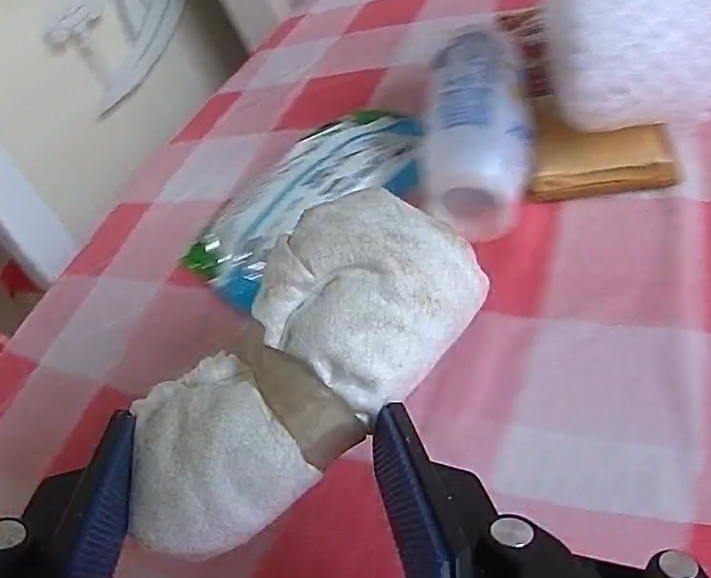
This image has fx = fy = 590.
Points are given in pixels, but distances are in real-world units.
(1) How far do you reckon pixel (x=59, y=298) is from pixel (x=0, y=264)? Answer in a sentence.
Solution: Measured in 3D, the distance from pixel (x=59, y=298) to pixel (x=0, y=264) is 1767 millimetres.
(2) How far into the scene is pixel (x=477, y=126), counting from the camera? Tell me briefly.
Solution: Measured from the camera, pixel (x=477, y=126) is 186 millimetres away.
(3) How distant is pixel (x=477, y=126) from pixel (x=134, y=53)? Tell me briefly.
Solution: The distance from pixel (x=134, y=53) to pixel (x=477, y=126) is 509 millimetres.
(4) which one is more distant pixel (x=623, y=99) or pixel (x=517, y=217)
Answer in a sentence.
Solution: Comparing how far pixel (x=623, y=99) and pixel (x=517, y=217) are from the camera, the farther is pixel (x=517, y=217).
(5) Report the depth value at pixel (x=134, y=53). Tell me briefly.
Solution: Pixel (x=134, y=53) has a depth from the camera of 563 millimetres.
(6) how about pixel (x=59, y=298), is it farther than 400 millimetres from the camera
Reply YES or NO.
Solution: NO
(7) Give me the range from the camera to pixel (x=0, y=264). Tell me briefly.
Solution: The distance from the camera to pixel (x=0, y=264) is 1713 millimetres.
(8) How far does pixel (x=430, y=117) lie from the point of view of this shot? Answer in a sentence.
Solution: Seen from the camera, pixel (x=430, y=117) lies at a depth of 204 millimetres.
